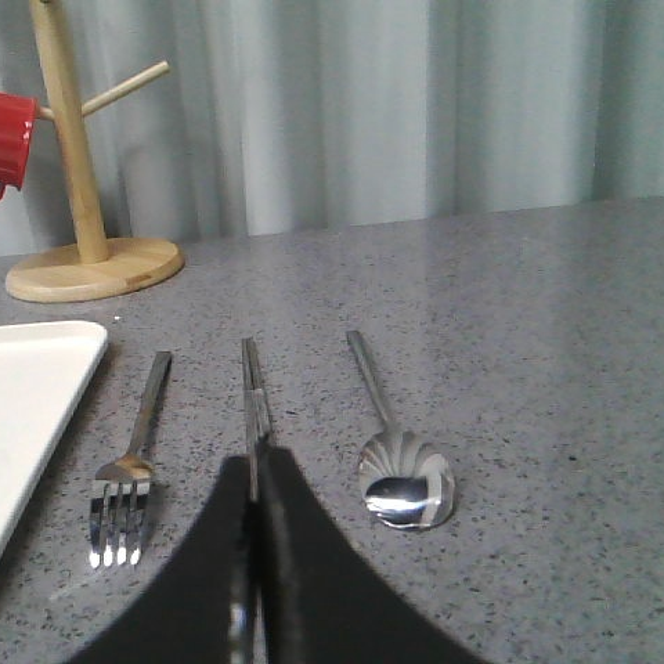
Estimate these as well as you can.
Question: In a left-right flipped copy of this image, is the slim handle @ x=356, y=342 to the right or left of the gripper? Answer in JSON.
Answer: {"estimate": "left"}

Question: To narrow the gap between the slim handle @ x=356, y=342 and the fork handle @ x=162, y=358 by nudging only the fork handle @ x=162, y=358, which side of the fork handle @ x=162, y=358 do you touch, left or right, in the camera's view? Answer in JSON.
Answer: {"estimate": "left"}

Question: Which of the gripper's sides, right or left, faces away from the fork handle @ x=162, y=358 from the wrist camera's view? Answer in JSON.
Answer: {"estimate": "right"}

